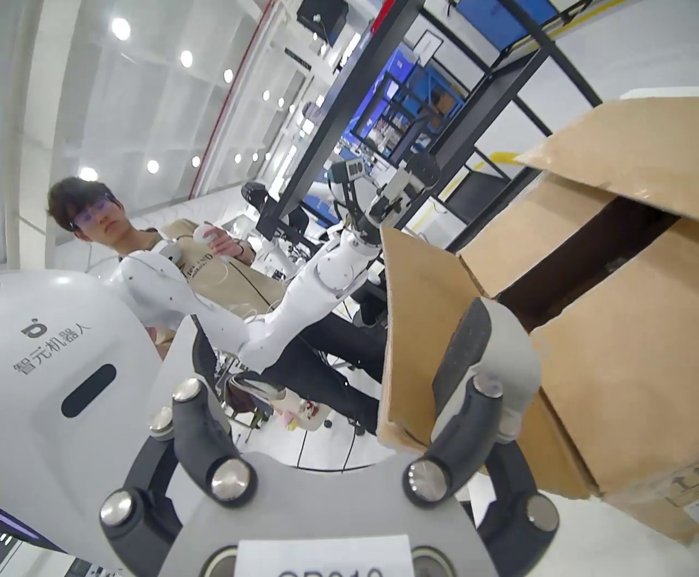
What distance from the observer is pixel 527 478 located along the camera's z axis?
73 mm

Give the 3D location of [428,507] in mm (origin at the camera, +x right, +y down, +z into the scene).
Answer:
(17, 46, 55)

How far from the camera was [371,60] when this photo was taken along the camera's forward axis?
62.4 cm

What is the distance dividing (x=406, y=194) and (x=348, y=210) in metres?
0.105

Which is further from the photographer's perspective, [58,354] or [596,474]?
[58,354]

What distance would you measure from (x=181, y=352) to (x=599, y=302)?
24.8 centimetres

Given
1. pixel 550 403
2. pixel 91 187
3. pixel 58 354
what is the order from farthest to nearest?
pixel 91 187 → pixel 58 354 → pixel 550 403

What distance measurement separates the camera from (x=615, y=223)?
23.7cm

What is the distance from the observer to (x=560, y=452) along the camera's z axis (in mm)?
143

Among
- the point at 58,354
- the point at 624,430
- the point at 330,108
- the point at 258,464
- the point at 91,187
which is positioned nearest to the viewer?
the point at 258,464

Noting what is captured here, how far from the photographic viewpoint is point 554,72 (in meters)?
1.622

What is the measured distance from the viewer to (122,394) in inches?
11.57

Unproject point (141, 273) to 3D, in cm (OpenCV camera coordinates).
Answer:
(-35.4, -2.9, 44.5)

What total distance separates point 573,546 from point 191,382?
1.158 feet

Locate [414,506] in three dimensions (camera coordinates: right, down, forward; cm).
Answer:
(1.4, 4.6, 5.5)

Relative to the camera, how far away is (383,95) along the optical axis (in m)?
1.443

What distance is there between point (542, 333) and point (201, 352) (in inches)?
9.08

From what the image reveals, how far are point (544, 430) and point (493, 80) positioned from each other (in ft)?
3.297

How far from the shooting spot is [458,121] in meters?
0.827

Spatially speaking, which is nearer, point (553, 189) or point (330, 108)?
point (553, 189)

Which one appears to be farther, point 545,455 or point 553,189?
point 553,189

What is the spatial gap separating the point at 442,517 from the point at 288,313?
21.98 inches

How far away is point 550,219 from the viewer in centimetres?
26.5
